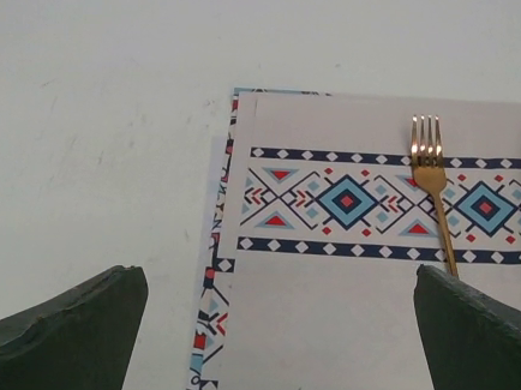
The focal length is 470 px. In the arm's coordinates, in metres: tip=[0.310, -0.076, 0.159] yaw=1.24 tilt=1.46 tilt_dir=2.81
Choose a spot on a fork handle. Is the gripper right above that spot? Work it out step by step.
Fork handle: at (436, 197)
Going straight down, the gripper lands at: (269, 389)
Offset right in the picture: about 0.114 m
Offset up in the picture: about 0.130 m
Picture right, in the arm's axes = (cos(yaw), sin(yaw)) = (cos(1.24), sin(1.24)) = (0.325, 0.946)
Picture up, in the arm's axes = (-sin(yaw), cos(yaw)) = (-0.946, 0.325)
Move = offset right * picture right + offset up * picture up = 0.114 * (0.325, 0.946) + 0.130 * (-0.946, 0.325) = (-0.086, 0.150) m
New position = tip + move = (0.310, -0.076) + (-0.086, 0.150) = (0.224, 0.074) m
Distance to move = sqrt((-0.086)^2 + 0.150^2) = 0.173 m
Lined up (within 0.02 m)? 0.173 >= 0.02, so no
